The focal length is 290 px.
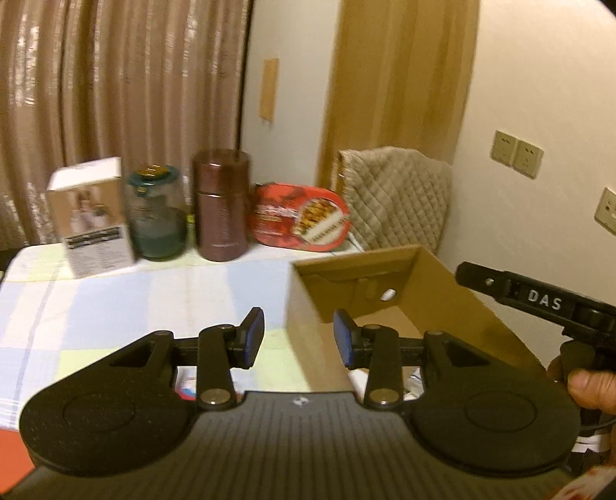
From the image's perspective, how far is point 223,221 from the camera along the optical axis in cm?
50.1

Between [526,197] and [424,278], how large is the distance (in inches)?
20.75

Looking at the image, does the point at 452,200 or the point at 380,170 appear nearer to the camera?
the point at 380,170

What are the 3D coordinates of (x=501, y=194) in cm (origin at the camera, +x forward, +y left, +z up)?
(70.0, -59.9, 14.8)

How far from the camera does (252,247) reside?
590mm

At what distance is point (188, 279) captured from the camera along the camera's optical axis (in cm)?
48.1

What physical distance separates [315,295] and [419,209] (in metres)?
0.536

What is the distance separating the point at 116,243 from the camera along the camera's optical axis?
442 mm

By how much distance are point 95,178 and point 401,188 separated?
0.696 meters

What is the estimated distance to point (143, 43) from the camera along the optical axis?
2.944 feet

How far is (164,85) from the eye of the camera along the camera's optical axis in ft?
3.438

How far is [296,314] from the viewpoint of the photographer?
13.52 inches

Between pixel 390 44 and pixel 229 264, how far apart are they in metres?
0.630

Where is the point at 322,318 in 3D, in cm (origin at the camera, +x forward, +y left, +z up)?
(42.3, -3.3, -11.2)

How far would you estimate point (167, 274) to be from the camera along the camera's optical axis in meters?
0.483

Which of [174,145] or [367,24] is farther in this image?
[174,145]

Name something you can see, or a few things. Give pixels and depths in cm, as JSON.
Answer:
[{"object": "cardboard box", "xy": [431, 304], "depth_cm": 40.2}]

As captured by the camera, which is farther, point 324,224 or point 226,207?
point 324,224
